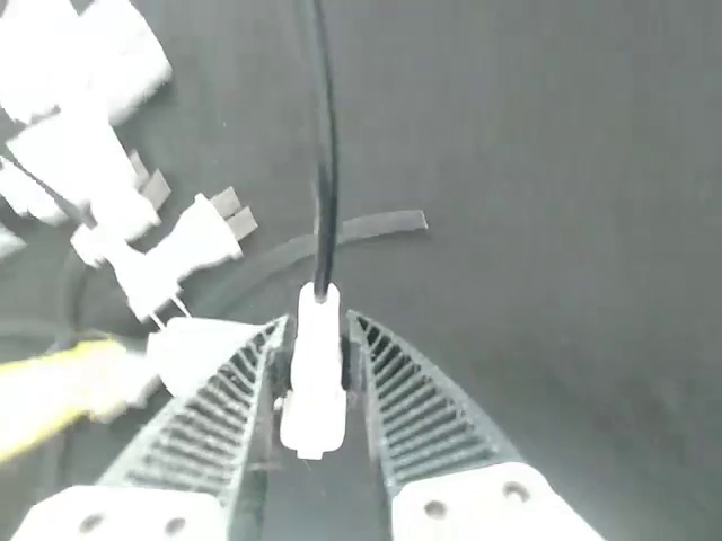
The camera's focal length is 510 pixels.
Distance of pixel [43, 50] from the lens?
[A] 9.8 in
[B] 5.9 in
A
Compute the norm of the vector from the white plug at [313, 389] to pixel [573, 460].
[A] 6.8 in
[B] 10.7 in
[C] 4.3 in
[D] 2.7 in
A
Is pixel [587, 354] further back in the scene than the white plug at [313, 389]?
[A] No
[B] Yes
B
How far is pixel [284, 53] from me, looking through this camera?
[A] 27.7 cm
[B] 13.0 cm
A
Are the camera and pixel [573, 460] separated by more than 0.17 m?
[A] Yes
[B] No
A
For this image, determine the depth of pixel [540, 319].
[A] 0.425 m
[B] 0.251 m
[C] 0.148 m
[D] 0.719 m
B
